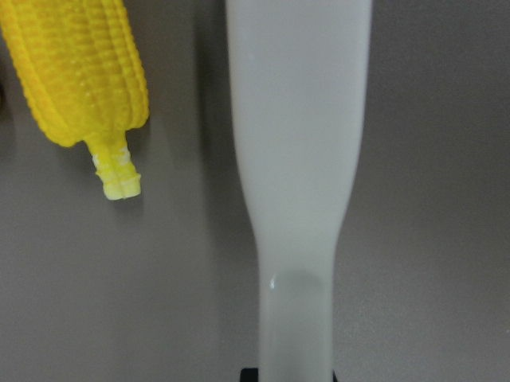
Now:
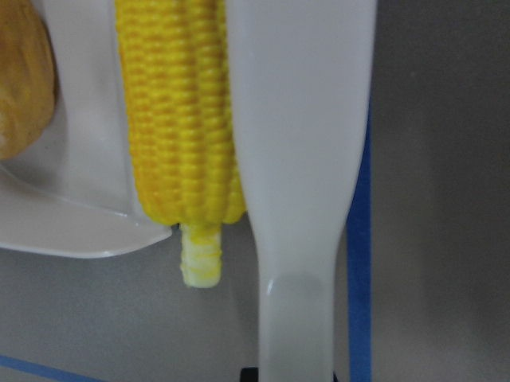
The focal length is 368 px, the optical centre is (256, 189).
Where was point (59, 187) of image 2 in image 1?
out of view
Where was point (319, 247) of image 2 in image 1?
moved
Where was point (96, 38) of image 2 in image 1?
out of view
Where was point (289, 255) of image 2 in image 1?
moved
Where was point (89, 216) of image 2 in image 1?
out of view
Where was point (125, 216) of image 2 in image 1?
out of view
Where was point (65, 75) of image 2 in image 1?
out of view
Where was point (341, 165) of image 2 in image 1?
moved
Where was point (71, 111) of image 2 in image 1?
out of view
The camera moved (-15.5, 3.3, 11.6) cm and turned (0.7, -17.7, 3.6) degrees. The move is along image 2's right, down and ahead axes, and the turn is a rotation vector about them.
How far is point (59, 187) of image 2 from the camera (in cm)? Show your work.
Match in image 1: out of view, so can't triangulate
Depth by eye ≈ 20.5 cm
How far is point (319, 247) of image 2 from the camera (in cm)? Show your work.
Match in image 1: it moved, so can't triangulate
Depth by eye ≈ 10.0 cm
